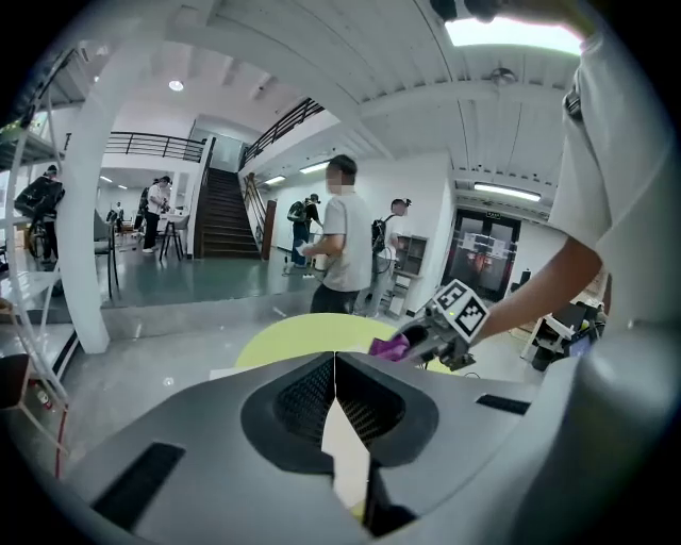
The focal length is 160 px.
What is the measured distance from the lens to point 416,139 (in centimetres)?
195.7

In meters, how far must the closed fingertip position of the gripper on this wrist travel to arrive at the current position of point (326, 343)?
0.40

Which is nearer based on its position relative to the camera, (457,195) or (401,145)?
(401,145)

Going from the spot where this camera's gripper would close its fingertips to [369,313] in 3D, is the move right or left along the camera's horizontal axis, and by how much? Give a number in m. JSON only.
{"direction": "right", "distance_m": 0.452}

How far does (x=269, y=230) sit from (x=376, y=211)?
2.18 m

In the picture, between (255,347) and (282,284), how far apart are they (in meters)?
1.80

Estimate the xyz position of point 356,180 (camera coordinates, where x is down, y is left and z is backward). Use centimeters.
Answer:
(-195.9, -43.4, -308.3)

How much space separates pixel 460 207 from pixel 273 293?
4.96 meters

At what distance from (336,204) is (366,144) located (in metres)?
2.56

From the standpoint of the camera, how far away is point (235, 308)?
1463mm

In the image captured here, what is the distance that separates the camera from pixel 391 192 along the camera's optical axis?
102.87 inches

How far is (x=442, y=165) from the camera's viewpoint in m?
1.99

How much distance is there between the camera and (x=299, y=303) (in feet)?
6.79

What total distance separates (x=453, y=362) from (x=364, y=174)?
3521 millimetres

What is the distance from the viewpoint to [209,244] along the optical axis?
2693 millimetres

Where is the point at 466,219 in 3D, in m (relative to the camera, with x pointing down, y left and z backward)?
(-1.521, -3.677, -3.686)

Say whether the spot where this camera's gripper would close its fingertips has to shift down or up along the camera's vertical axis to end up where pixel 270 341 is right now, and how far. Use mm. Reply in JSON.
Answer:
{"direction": "down", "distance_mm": 140}

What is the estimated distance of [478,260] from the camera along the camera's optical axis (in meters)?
3.55

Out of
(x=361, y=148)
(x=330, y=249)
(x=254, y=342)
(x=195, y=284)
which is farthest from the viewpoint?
(x=361, y=148)

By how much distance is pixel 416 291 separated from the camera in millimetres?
2399

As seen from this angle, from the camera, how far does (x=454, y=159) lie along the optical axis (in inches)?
81.27

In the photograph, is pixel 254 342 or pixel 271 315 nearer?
pixel 254 342

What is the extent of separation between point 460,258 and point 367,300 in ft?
11.73

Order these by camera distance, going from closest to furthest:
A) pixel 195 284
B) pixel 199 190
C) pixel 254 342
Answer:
pixel 254 342 < pixel 195 284 < pixel 199 190

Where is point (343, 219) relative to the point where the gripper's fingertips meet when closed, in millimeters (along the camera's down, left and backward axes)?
(-374, -33, -817)

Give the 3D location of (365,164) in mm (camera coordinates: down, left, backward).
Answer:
(-2259, -603, -2922)

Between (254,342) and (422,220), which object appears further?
(422,220)
